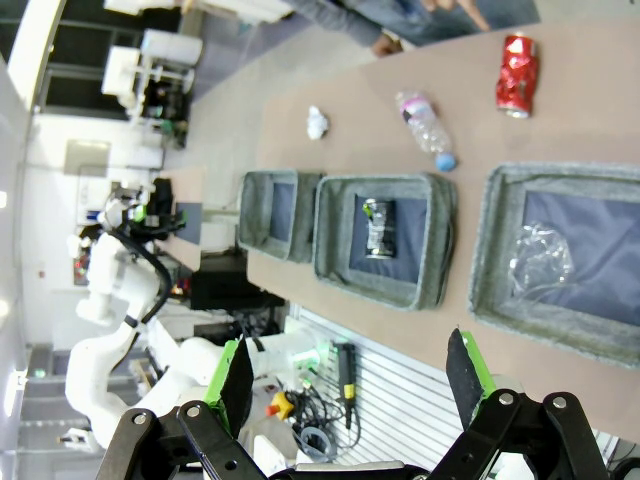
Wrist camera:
depth margin the spot at pixel <337, 52> over the red can seen at <517, 75>: 6.0 feet
the spot at pixel <30, 175> behind the spot at pixel <184, 189> (depth): 8.6 feet
distance the spot at pixel <337, 52> to the red can seen at <517, 75>: 7.0 feet
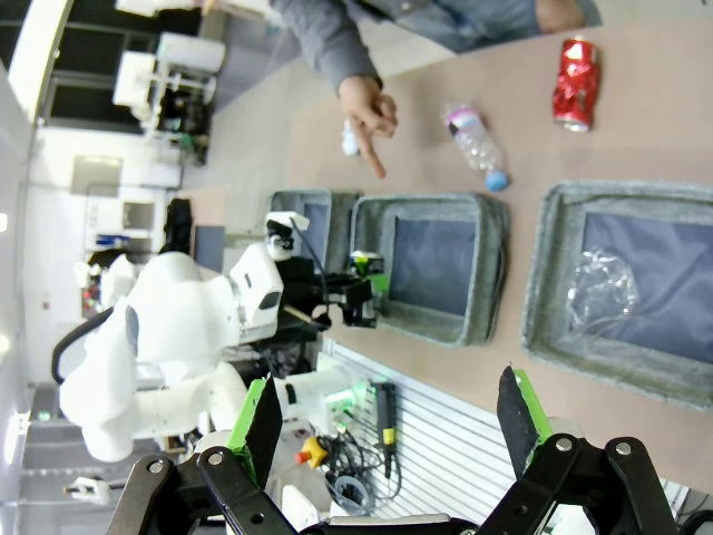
the spot at pixel <72, 21> behind the spot at pixel <255, 47> (depth): 2.7 feet
distance the spot at pixel <361, 377> to the spot at pixel <27, 365>: 21.2 feet
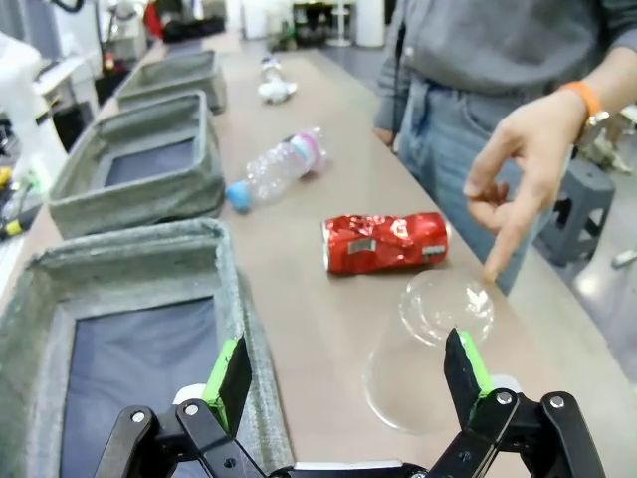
distance the spot at pixel <287, 329> to the spot at pixel <365, 52>: 17.3 feet
